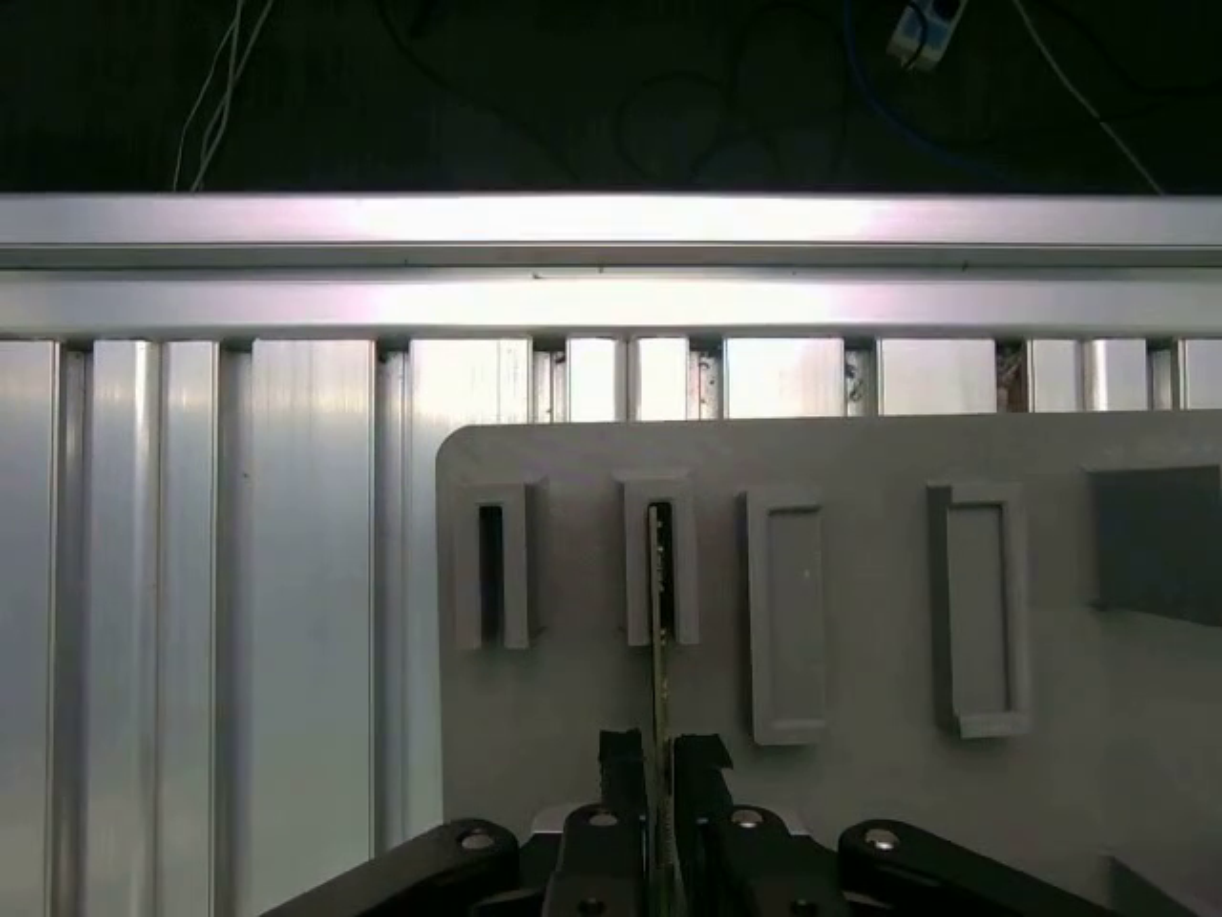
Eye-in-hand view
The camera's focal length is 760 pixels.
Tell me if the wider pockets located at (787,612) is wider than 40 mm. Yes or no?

No.

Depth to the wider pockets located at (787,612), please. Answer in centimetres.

It's roughly 17.4 cm from the lens.

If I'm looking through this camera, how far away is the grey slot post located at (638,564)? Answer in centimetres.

The camera is 16.6 cm from the grey slot post located at (638,564).

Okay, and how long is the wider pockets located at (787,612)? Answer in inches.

Approximately 2.3 in.

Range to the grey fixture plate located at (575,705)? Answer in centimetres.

18.2 cm from the camera.

